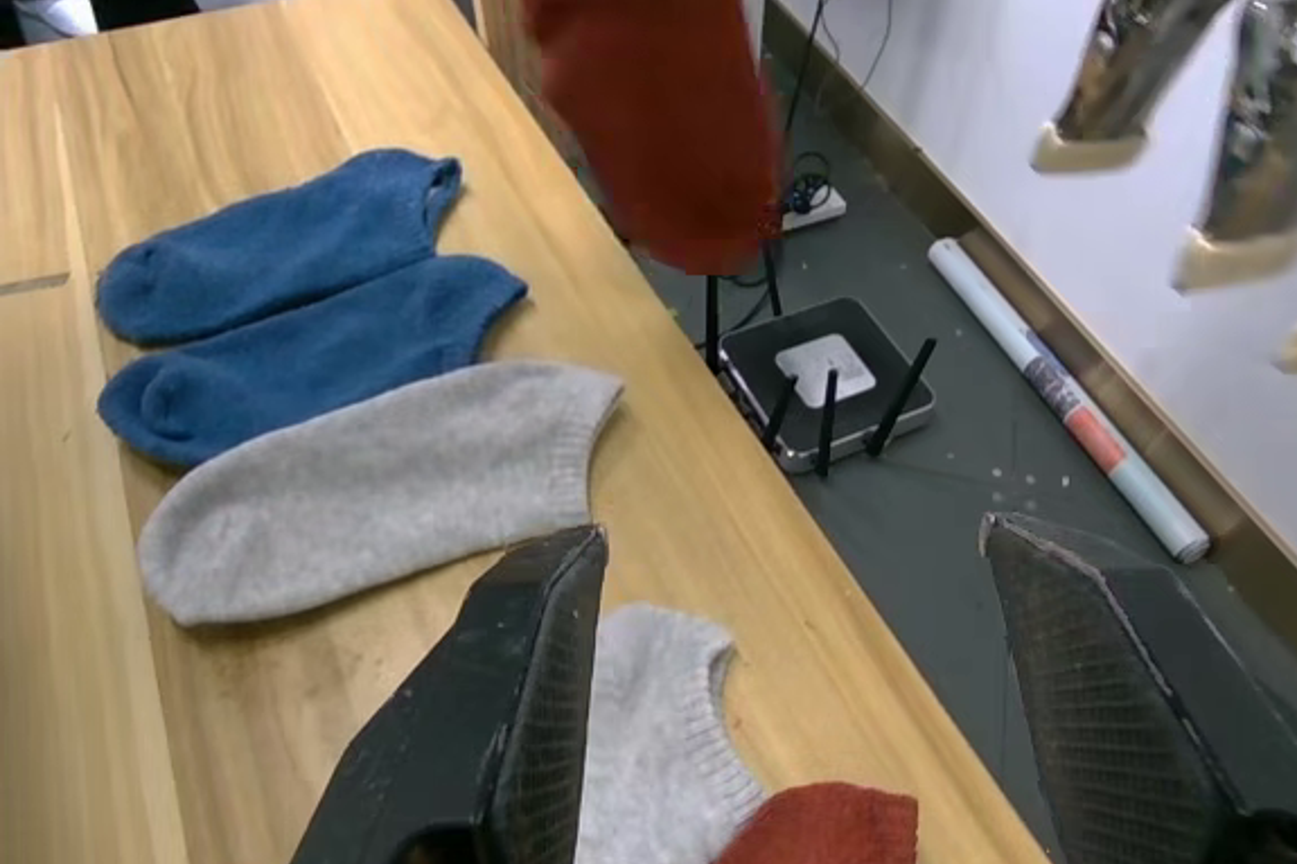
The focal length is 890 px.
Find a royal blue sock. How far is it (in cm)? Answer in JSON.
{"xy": [278, 251], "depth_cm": 43.5}
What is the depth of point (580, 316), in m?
0.415
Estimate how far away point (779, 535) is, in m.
0.339
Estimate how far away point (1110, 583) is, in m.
0.076
